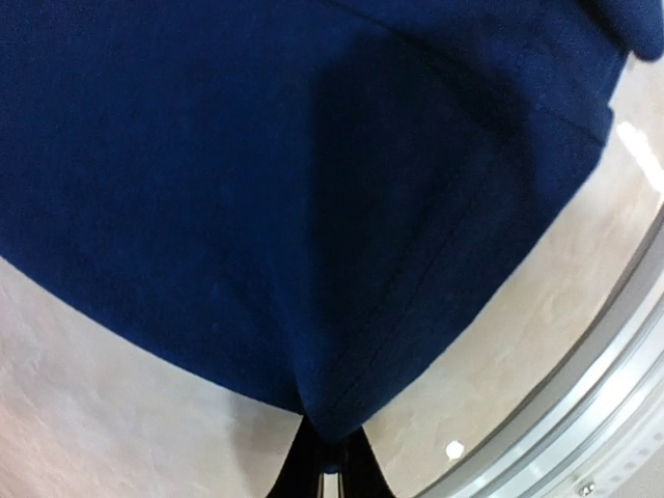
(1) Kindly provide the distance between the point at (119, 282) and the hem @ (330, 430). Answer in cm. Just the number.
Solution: 6.6
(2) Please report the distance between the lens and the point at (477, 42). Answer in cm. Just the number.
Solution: 6.4
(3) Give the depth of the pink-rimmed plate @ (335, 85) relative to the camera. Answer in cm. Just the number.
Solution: can't see any pink-rimmed plate
